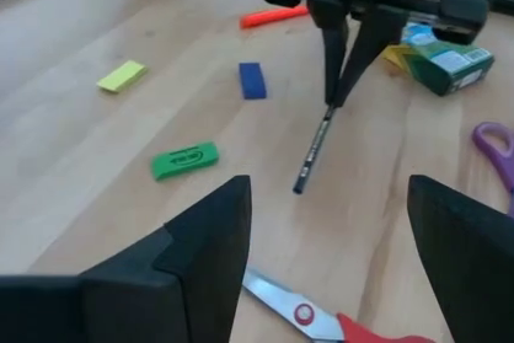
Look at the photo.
When handing tools across in bottom-to-top image order, which of the green eraser at x=171, y=164 or the blue eraser at x=252, y=84 passes over first? -> the green eraser
Would moving the yellow eraser at x=124, y=76 rightward in the camera view bring it horizontally closer to the blue eraser at x=252, y=84? -> yes
Where should a robot be, left or right of the green eraser at x=171, y=164, to pull it away from the side edge of the picture it's nearest? -> right
Approaching the blue eraser at x=252, y=84 to sweep it apart from the green eraser at x=171, y=164: come at it from the right or left, in camera terms? -> left
